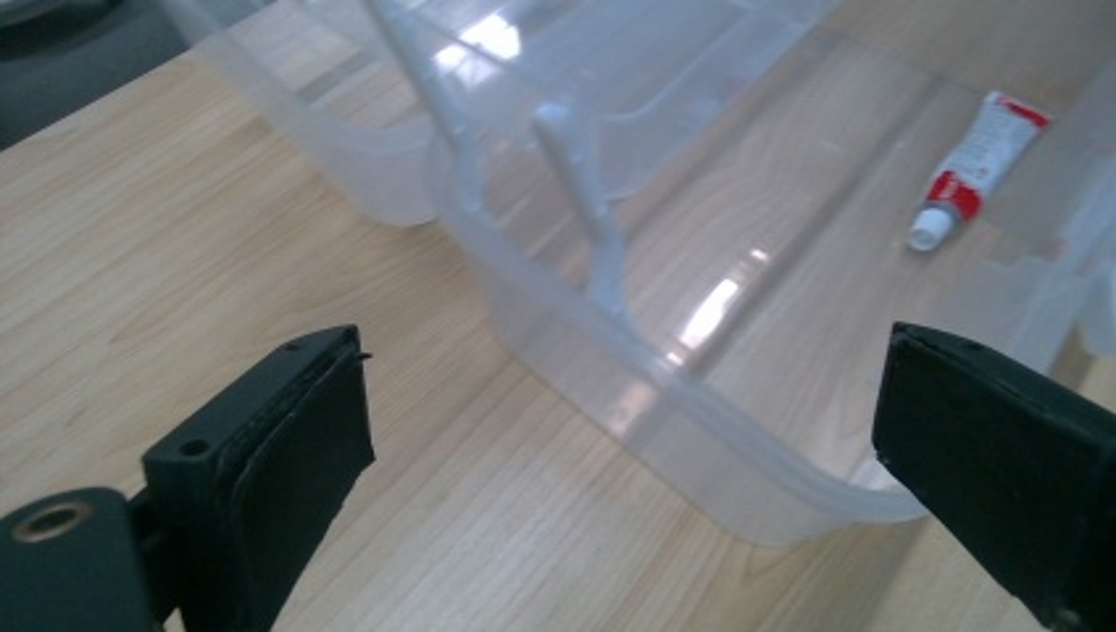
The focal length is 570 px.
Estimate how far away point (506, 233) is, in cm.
30.2
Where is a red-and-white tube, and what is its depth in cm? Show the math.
Location: (972, 164)
Edge pixels: (948, 157), (991, 191)
Size in pixels = sqrt((991 - 948)**2 + (191 - 157)**2) = 55 px
True size ~ 2.7 cm
Distance = focal length * true size / size in pixels = 570 * 2.7 / 55 = 28.0 cm
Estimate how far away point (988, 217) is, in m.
0.291
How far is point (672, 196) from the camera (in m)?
0.309
